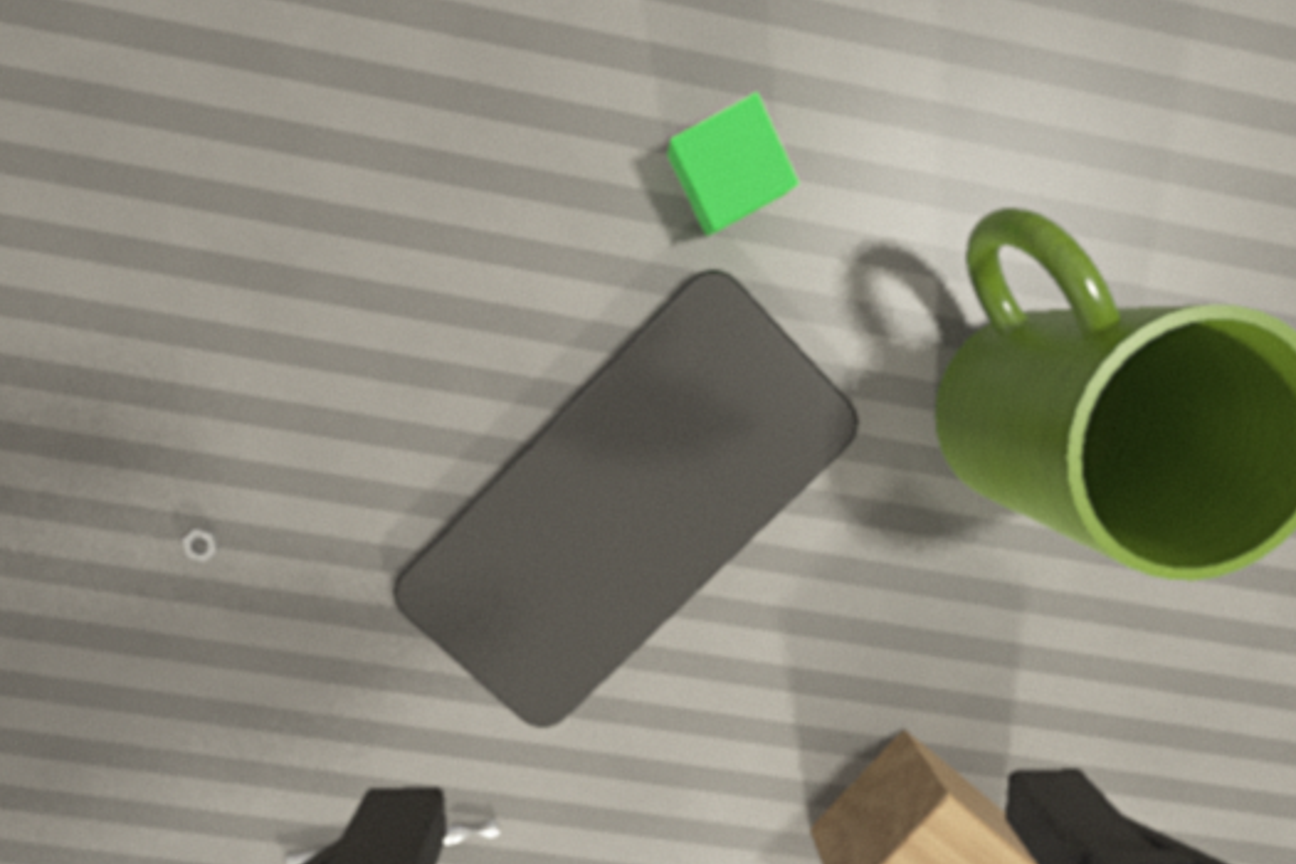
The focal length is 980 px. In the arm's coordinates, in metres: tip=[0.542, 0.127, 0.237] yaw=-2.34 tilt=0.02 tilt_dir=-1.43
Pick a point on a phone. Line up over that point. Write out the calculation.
Phone: at (628, 502)
Going straight down, the gripper lands at: (664, 503)
Offset right in the picture ≈ -0.013 m
Offset up in the picture ≈ 0.000 m
Picture right, in the arm's axes = (cos(yaw), sin(yaw)) = (cos(-2.34), sin(-2.34)) = (-0.696, -0.718)
Picture up, in the arm's axes = (-sin(yaw), cos(yaw)) = (0.718, -0.696)
Move = offset right × picture right + offset up × picture up = -0.013 × (-0.696, -0.718) + 0.000 × (0.718, -0.696) = (0.009, 0.009) m
Target = tip + move = (0.542, 0.127) + (0.009, 0.009) = (0.551, 0.136) m
Distance to move = √(0.009² + 0.009²) = 0.013 m
Lined up before the move (within 0.02 m)? 0.013 < 0.02, so yes
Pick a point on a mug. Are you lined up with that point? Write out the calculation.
Mug: at (1158, 433)
Going straight down, the gripper lands at: (664, 503)
Offset right in the picture ≈ 0.156 m
Offset up in the picture ≈ 0.023 m
Picture right, in the arm's axes = (cos(yaw), sin(yaw)) = (cos(-2.34), sin(-2.34)) = (-0.696, -0.718)
Picture up, in the arm's axes = (-sin(yaw), cos(yaw)) = (0.718, -0.696)
Move = offset right × picture right + offset up × picture up = 0.156 × (-0.696, -0.718) + 0.023 × (0.718, -0.696) = (-0.092, -0.128) m
Target = tip + move = (0.542, 0.127) + (-0.092, -0.128) = (0.450, -0.001) m
Distance to move = √((-0.092)² + (-0.128)²) = 0.158 m
Lined up (within 0.02 m)? 0.158 ≥ 0.02, so no
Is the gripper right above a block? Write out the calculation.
Block: at (731, 164)
Going straight down, the gripper lands at: (664, 503)
Offset right in the picture ≈ 0.021 m
Offset up in the picture ≈ 0.104 m
Picture right, in the arm's axes = (cos(yaw), sin(yaw)) = (cos(-2.34), sin(-2.34)) = (-0.696, -0.718)
Picture up, in the arm's axes = (-sin(yaw), cos(yaw)) = (0.718, -0.696)
Move = offset right × picture right + offset up × picture up = 0.021 × (-0.696, -0.718) + 0.104 × (0.718, -0.696) = (0.060, -0.087) m
Target = tip + move = (0.542, 0.127) + (0.060, -0.087) = (0.602, 0.040) m
Distance to move = √(0.060² + (-0.087)²) = 0.106 m
Lined up (within 0.02 m)? 0.106 ≥ 0.02, so no
